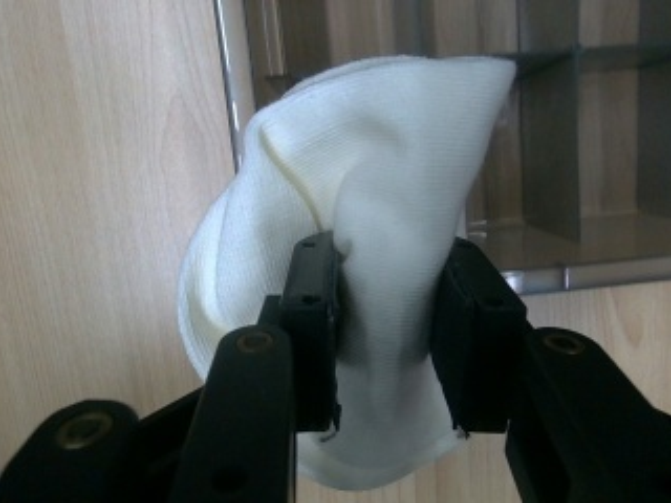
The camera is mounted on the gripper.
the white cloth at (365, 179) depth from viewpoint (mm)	92
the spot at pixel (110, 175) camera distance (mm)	218
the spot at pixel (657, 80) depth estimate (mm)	207
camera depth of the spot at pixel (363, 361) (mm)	97
